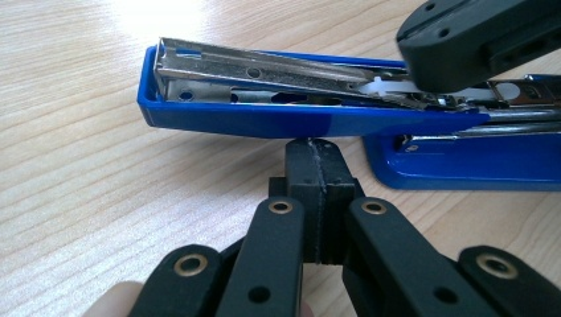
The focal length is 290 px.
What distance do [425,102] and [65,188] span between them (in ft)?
0.419

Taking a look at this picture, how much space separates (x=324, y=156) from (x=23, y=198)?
101 millimetres

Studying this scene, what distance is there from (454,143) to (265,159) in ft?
0.247

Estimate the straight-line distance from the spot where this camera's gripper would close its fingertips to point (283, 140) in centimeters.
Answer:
1.6

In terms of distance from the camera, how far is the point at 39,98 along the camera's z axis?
11.5 cm

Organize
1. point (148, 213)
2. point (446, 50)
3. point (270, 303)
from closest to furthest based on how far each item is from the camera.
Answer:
point (270, 303), point (446, 50), point (148, 213)

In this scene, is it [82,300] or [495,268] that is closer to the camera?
[495,268]

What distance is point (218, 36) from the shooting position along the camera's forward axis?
0.482ft

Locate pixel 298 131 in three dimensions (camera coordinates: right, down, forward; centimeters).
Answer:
(0.5, -0.8, 8.6)

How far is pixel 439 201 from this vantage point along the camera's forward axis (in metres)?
0.117

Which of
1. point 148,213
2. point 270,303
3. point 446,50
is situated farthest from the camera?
point 148,213

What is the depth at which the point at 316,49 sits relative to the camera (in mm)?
152

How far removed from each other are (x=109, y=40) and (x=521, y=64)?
0.160m

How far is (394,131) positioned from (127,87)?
111 mm

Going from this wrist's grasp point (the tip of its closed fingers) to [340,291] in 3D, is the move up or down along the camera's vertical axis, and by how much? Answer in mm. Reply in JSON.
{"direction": "down", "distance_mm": 42}

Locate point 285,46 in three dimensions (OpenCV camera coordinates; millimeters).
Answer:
(2, -59, 150)

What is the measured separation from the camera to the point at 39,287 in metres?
0.084

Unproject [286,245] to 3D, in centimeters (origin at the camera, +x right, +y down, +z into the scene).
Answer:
(0.1, 1.4, 4.6)

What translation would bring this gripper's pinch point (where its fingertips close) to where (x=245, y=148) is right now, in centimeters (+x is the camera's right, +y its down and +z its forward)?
(-2.4, -0.6, 0.5)

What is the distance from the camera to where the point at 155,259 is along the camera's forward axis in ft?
0.302

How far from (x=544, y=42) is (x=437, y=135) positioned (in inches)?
1.63

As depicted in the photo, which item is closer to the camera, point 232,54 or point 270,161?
point 232,54

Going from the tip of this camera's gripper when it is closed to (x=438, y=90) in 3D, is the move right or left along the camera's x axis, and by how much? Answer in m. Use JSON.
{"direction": "right", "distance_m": 0.037}

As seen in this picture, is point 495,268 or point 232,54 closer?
point 495,268

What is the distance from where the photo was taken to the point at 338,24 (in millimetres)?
165

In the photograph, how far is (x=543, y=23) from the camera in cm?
6.8

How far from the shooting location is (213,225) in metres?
0.100
